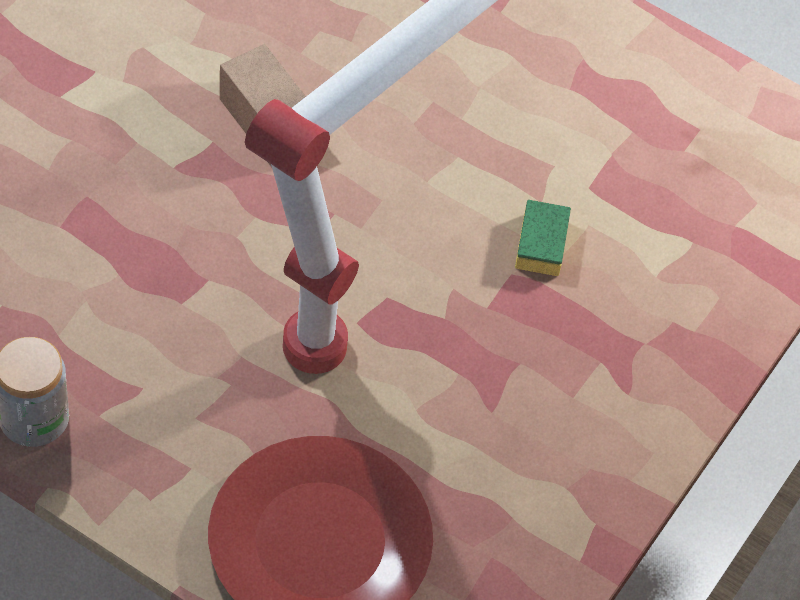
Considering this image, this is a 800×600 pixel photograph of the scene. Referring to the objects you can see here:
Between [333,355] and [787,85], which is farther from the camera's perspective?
[787,85]

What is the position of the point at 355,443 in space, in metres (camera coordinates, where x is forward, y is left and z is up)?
(2.872, 0.053, -0.171)

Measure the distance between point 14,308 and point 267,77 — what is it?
1.450ft

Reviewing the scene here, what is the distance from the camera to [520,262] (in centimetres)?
303.0

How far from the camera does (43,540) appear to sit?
3.60 metres

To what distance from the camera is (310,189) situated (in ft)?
8.41

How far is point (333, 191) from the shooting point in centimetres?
309.0

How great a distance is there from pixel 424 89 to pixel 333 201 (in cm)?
22.1

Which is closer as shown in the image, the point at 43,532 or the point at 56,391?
the point at 56,391

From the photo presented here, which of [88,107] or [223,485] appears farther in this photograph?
[88,107]

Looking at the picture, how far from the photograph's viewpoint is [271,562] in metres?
2.79

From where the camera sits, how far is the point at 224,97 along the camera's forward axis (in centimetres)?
313.6

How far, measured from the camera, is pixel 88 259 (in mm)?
3006

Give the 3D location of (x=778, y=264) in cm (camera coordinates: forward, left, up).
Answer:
(307.9, -48.2, 4.5)

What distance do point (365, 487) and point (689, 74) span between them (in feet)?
2.55

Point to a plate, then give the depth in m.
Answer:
[320,525], 2.825 m

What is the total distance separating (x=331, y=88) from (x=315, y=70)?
0.68 meters

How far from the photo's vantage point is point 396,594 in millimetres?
2772

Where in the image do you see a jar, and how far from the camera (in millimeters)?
(32, 392), 2755 millimeters
